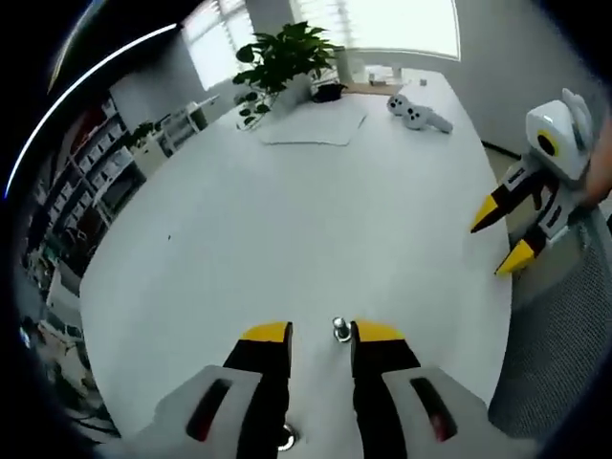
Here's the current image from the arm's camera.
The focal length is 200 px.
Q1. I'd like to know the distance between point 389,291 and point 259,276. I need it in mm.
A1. 164 mm

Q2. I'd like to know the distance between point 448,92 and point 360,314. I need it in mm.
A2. 1038 mm

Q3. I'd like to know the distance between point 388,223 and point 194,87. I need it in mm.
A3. 4425 mm

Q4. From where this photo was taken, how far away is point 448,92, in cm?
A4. 62.9 cm

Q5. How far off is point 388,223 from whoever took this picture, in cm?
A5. 26.7 cm

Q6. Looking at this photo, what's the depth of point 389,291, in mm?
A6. 212 mm

